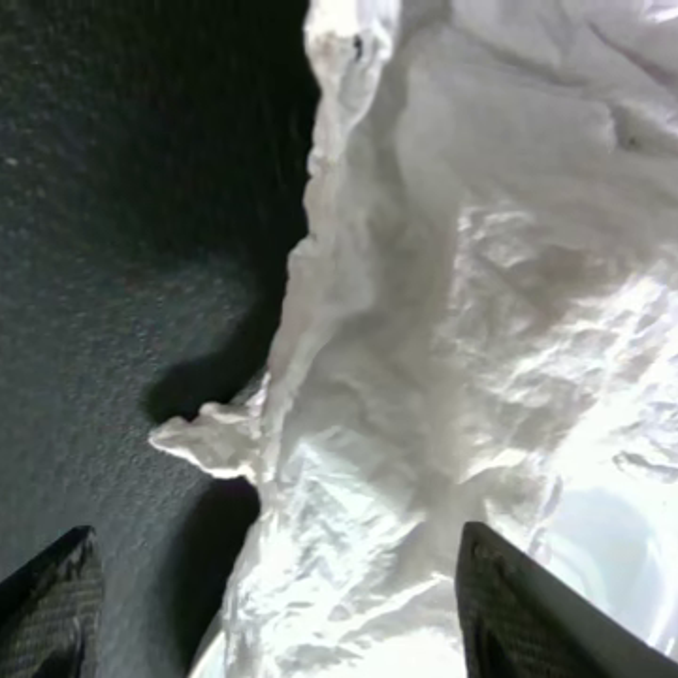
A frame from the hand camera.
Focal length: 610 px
fingertip plane to the round black tray located at (2,283): 5.0 centimeters
fingertips → the crumpled tissue located at (530,283): 5.6 centimeters
the round black tray located at (2,283) left or right of hand: left
